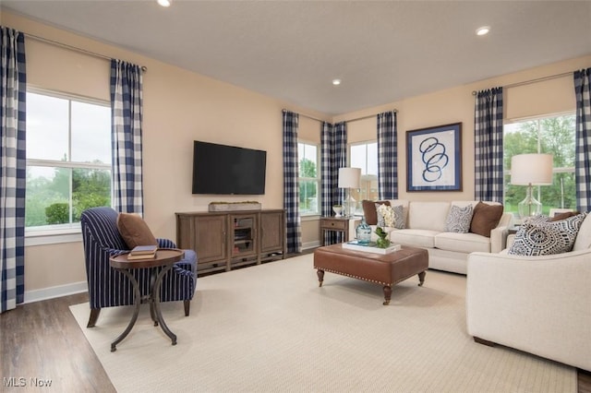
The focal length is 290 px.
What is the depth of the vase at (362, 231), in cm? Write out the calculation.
Endpoints: (363, 217), (363, 243)
Physical size ≈ 31.9 cm
Size in the image = 243 - 217 = 26 px
Depth = focal length × physical size / size in the image = 290 × 31.9 / 26 = 355.8 cm
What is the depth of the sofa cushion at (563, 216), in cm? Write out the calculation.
Endpoints: (550, 217), (579, 214)
Physical size ≈ 26.5 cm
Size in the image = √((579 - 550)² + (217 - 214)²) = 29 px
Depth = focal length × physical size / size in the image = 290 × 26.5 / 29 = 265.0 cm
